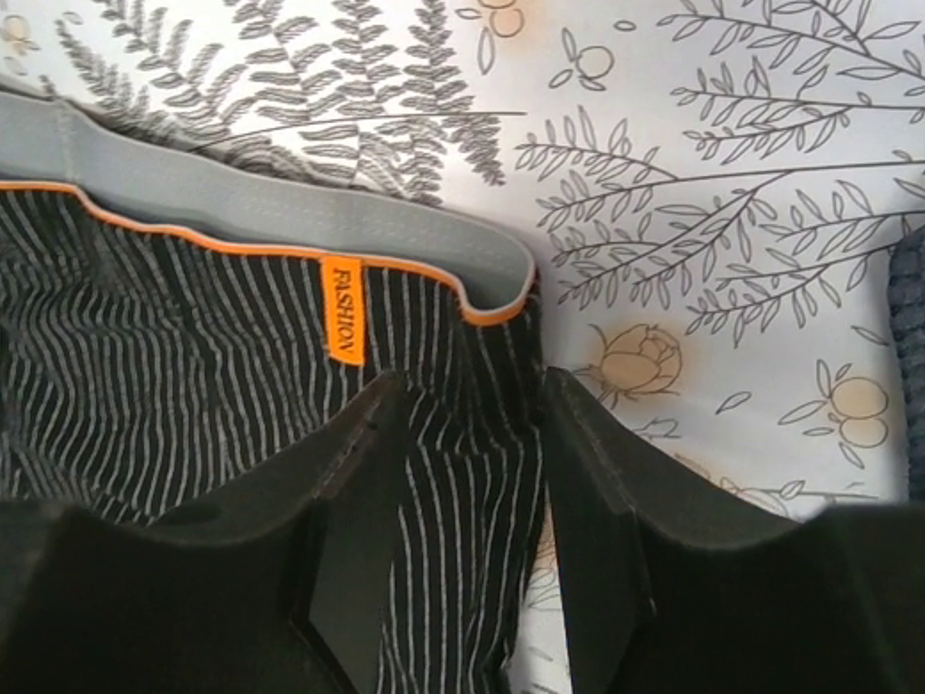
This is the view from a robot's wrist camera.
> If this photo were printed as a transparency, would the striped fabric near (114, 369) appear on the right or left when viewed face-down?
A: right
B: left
A
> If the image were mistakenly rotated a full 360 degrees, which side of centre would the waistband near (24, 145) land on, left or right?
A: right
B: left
B
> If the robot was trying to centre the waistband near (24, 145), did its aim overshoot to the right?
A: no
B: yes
B
